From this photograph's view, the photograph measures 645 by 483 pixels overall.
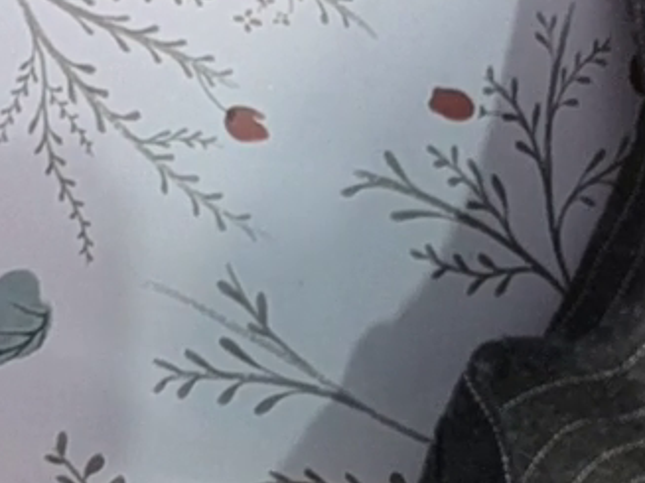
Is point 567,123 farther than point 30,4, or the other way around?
point 567,123

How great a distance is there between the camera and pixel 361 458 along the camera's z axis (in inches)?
4.80

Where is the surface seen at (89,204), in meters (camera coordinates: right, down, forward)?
(-0.037, -0.006, 0.102)

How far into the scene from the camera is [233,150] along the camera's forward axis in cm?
10.7

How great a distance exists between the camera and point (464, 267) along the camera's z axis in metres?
0.121

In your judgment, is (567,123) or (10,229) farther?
(567,123)

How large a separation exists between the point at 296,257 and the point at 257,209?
0.034ft

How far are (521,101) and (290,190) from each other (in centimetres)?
4.6

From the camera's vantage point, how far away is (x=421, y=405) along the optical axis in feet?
0.405

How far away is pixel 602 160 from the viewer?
0.412 feet

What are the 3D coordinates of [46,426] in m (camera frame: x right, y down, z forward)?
(-0.047, 0.031, 0.105)

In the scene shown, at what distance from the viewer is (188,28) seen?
0.102m

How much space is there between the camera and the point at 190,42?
4.02 inches

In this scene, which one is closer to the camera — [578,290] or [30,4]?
[30,4]

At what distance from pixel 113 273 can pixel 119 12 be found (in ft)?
0.135

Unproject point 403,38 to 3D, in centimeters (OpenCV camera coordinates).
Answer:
(1.4, -3.5, 11.1)

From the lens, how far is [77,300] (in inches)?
4.08

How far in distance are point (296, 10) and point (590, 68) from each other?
5.9 cm

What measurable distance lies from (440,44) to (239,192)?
4.3 cm

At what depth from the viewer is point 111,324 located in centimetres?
10.6

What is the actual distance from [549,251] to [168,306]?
7.2cm
